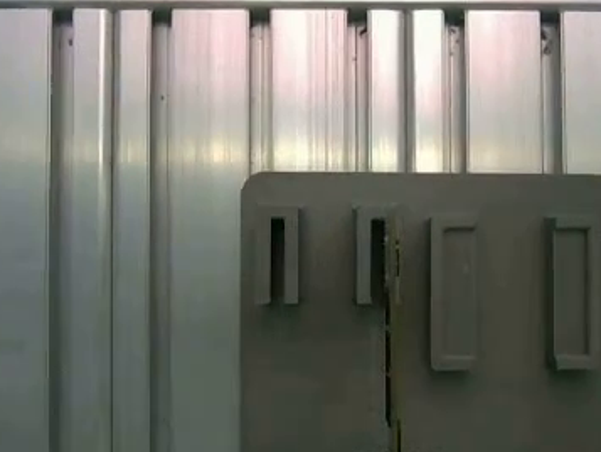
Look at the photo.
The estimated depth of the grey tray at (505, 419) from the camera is 25.5 centimetres.
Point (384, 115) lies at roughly 27.0 centimetres from the camera.
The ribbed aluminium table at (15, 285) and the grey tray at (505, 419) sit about 20.1 centimetres from each other.
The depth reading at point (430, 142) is 26.8 centimetres.
